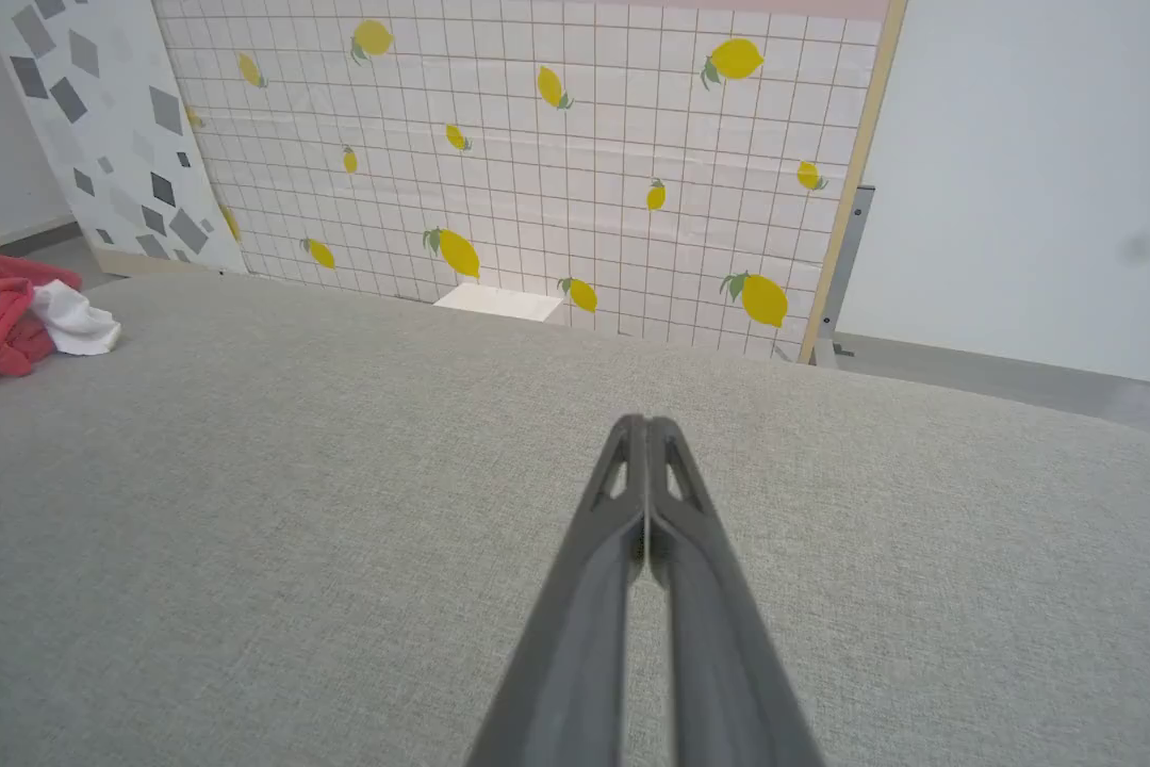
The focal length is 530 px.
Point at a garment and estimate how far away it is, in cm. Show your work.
Position in the image: (85, 331)
Edge pixels: (54, 345), (86, 298)
Span in the image = √((86 − 54)² + (345 − 298)²) = 57 px
Actual span ≈ 4.4 cm
Depth = focal length × actual span / span in the image = 530 × 4.4 / 57 = 40.9 cm
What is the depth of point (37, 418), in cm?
33.0
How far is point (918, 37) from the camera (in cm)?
80.9
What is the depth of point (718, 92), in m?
0.763
